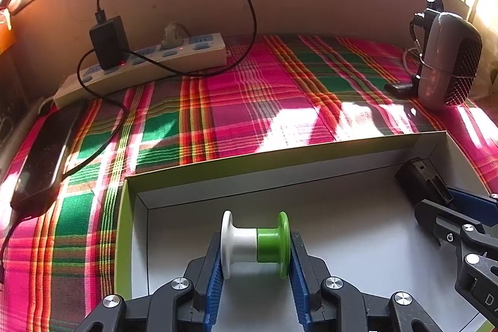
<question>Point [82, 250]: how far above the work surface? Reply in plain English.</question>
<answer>Its height is 0.0 inches.</answer>
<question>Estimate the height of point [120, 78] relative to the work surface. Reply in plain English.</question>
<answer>It's 0.6 inches up.</answer>
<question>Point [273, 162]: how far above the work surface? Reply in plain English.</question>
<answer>It's 1.1 inches up.</answer>
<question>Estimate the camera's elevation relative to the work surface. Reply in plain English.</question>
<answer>It's 5.0 inches up.</answer>
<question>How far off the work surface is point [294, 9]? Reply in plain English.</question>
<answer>Its height is 1.9 inches.</answer>
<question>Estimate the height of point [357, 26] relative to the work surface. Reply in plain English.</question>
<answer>It's 1.1 inches up.</answer>
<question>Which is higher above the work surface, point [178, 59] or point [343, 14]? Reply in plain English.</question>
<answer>It's point [343, 14].</answer>
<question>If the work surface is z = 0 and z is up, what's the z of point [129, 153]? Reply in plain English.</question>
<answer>It's 0.0 inches up.</answer>
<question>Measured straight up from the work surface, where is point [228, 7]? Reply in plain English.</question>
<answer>It's 2.2 inches up.</answer>
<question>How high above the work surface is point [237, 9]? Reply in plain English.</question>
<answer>It's 2.0 inches up.</answer>
